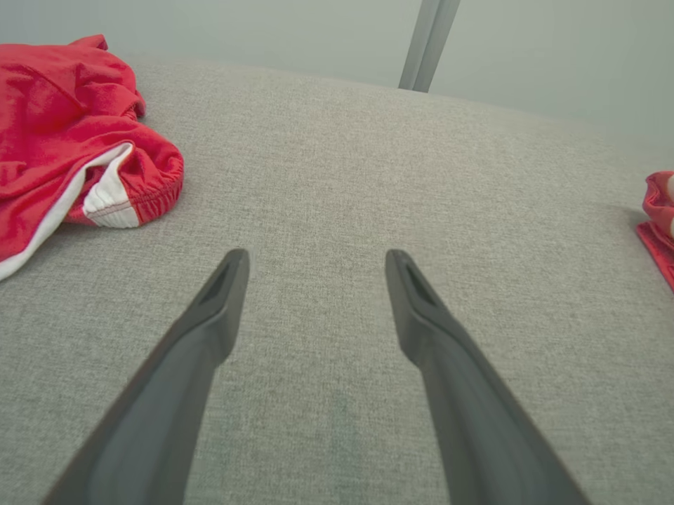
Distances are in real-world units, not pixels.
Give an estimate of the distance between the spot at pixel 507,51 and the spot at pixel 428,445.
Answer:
78.6 cm
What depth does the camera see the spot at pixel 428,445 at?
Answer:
15.2 cm
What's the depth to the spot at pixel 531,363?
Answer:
18.1 cm
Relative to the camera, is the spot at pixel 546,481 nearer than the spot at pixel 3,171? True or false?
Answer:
True
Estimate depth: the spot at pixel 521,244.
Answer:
23.4 cm
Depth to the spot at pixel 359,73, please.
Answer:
70.1 cm
